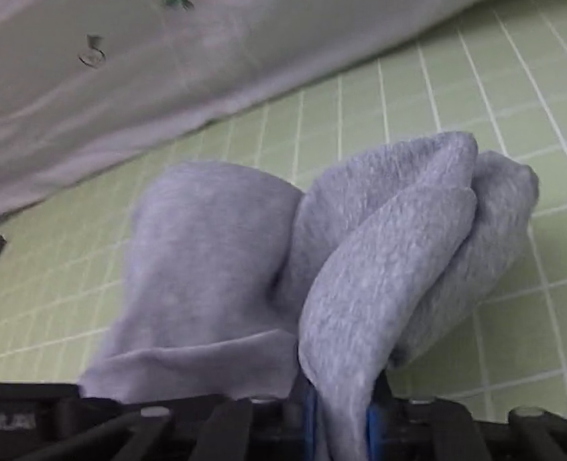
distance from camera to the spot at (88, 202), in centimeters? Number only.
56.1
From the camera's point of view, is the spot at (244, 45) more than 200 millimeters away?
Yes.
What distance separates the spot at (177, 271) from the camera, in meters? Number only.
0.183
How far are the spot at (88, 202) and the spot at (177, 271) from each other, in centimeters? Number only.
42.7
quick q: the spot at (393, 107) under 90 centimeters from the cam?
Yes.
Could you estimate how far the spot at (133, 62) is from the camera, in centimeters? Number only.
47.2
